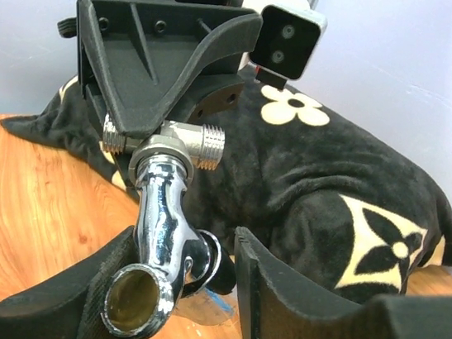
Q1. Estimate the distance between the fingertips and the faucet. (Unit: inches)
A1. roughly 1.5 inches

